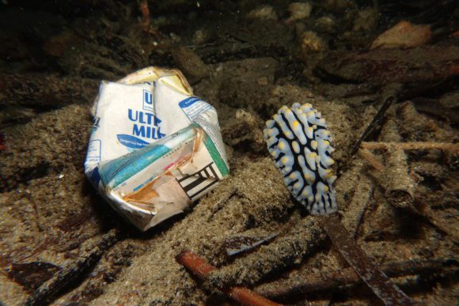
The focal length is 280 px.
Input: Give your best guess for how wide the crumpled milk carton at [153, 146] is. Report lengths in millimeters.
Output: about 74 millimeters
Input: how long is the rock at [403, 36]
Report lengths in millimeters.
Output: about 48 millimeters
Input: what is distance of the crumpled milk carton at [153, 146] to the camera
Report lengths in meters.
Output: about 0.129 meters
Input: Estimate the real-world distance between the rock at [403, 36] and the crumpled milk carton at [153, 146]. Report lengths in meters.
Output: about 0.219 meters
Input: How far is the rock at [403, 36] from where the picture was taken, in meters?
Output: about 0.225 meters
